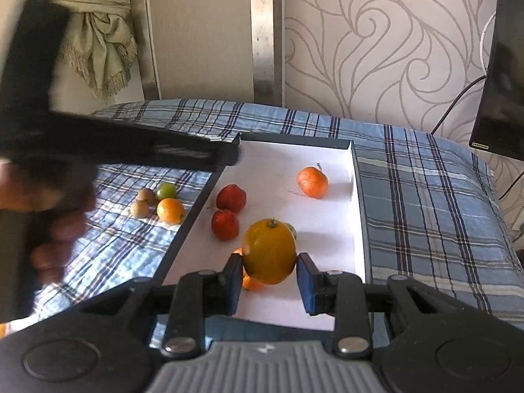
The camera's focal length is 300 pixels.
Q1. Suppose both were swapped for identical balls at the same spots. Which ball would appear larger, the green fruit at 167,190 or the large orange at 268,244?
Options: the green fruit | the large orange
A1. the large orange

Q2. Reading this photo right to left, which comes first, the large orange at 268,244 or the green fruit at 167,190?
Options: the large orange | the green fruit
A2. the large orange

Q3. If this photo were flipped left-to-right, would the large orange at 268,244 appear to the right or left of the small orange fruit at 169,210?
Options: left | right
A3. left

Q4. To bring the camera into contact with one of the green fruit at 167,190 or the large orange at 268,244, which needs less travel?
Options: the large orange | the green fruit
A4. the large orange

